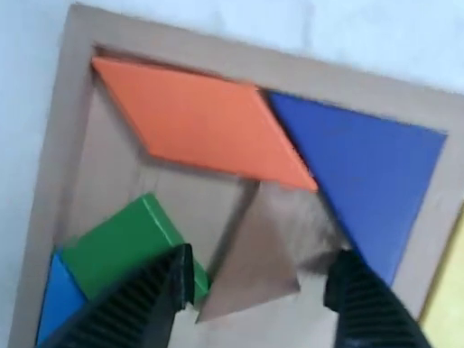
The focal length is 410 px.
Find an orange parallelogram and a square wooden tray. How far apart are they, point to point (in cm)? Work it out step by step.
Orange parallelogram: pixel (203, 123), depth ≈ 11.8 cm
Square wooden tray: pixel (55, 155), depth ≈ 13.0 cm
Gap across the image ≈ 4.8 cm
Depth gap = 13.0 − 11.8 = 1.2 cm
Straight-line distance = √(gap across the image² + depth gap²) = √(4.8² + 1.2²) = 4.9 cm
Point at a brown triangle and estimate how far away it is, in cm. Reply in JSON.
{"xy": [257, 246], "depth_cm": 12.4}
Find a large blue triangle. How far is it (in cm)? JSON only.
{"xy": [366, 178], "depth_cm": 11.4}
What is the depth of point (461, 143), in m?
0.109
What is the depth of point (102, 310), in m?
0.093
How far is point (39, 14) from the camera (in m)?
0.124
